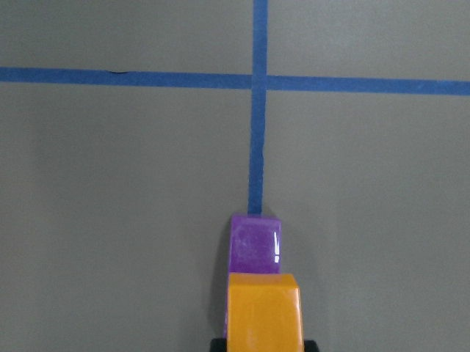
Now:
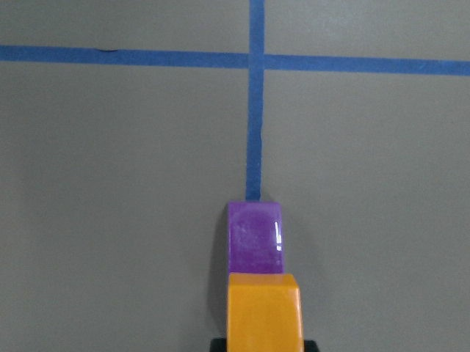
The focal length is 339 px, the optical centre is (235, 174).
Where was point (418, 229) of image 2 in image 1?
[415, 245]
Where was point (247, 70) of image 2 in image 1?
[250, 91]
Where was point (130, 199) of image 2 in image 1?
[139, 212]
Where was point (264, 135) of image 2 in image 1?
[265, 153]
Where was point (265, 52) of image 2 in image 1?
[267, 73]
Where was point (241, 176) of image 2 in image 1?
[243, 192]
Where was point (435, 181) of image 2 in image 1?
[432, 198]
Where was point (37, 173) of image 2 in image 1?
[52, 188]
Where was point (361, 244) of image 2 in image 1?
[359, 258]
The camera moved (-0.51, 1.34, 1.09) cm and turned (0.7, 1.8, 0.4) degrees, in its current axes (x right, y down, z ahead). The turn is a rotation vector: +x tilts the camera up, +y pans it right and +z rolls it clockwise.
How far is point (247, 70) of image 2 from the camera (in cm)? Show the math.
Same point in image 1: (250, 91)
Lens distortion: small
With the camera's turn undone = (250, 91) rotated by (-0.7, -1.8, -0.4) degrees = (239, 95)
Parallax in y = 95 - 70 = 25 px
Pixels from centre = 95 - 174 = -79 px
Depth = (focal length × move down - pixels from centre × move ahead) / parallax = (339 × 1.34 - (-79) × 1.09) / 25 = (454.26 - (-86.11)) / 25 = 540.37 / 25 = 21.6 cm
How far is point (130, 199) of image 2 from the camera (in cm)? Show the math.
Same point in image 1: (139, 212)
Lens distortion: small
With the camera's turn undone = (139, 212) rotated by (-0.7, -1.8, -0.4) degrees = (128, 217)
Parallax in y = 217 - 199 = 18 px
Pixels from centre = 217 - 174 = 43 px
Depth = (focal length × move down - pixels from centre × move ahead) / parallax = (339 × 1.34 - 43 × 1.09) / 18 = (454.26 - 46.87) / 18 = 407.39 / 18 = 22.6 cm
